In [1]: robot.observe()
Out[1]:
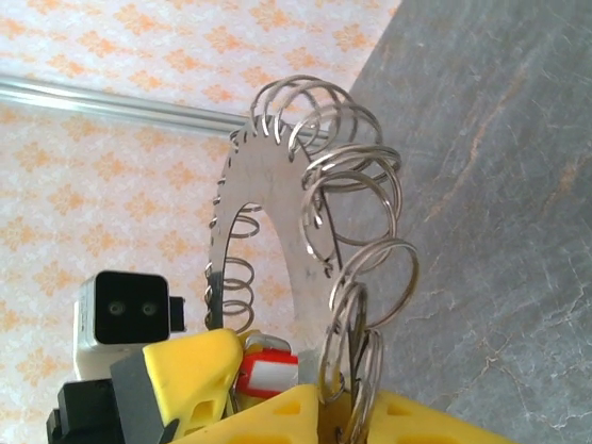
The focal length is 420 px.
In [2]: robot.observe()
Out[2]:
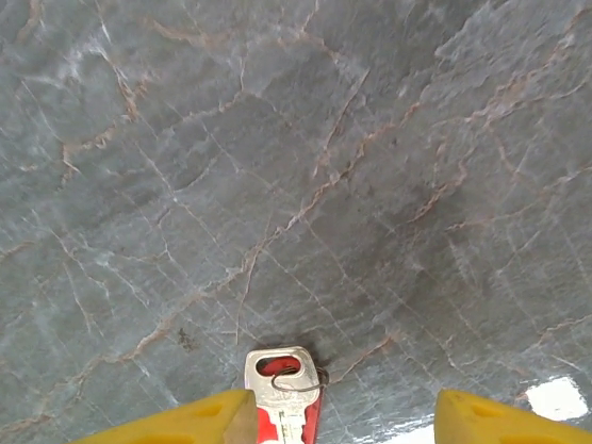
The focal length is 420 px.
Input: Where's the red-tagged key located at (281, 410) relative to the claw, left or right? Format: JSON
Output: {"answer": "left"}
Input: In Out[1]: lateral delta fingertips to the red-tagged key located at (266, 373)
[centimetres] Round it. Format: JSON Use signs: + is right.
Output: {"right_cm": -3}
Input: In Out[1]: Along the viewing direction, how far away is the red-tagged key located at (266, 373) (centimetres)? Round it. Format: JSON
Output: {"answer_cm": 17}
